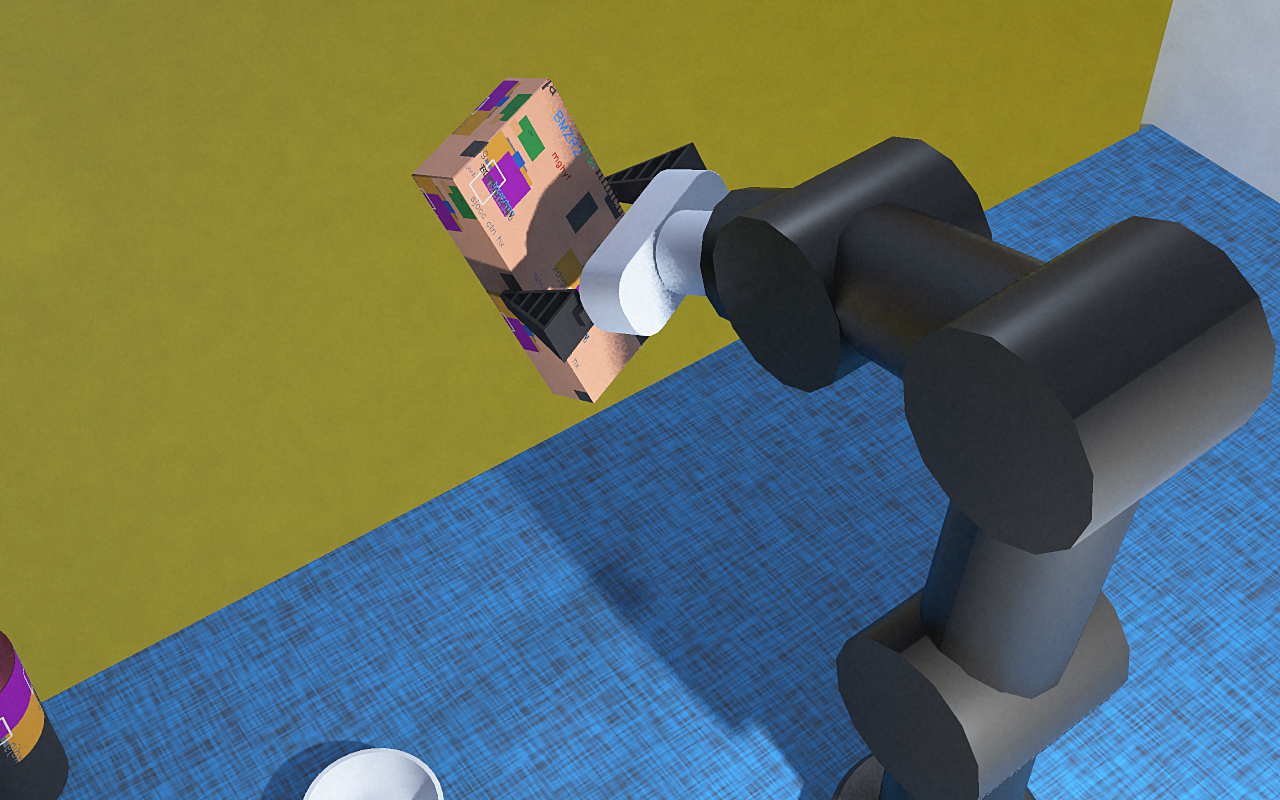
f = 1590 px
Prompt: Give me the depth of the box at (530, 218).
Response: Estimated at 36.0 in.

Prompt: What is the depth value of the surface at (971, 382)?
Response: 23.4 in.

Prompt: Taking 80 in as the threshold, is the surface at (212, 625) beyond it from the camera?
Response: Nope

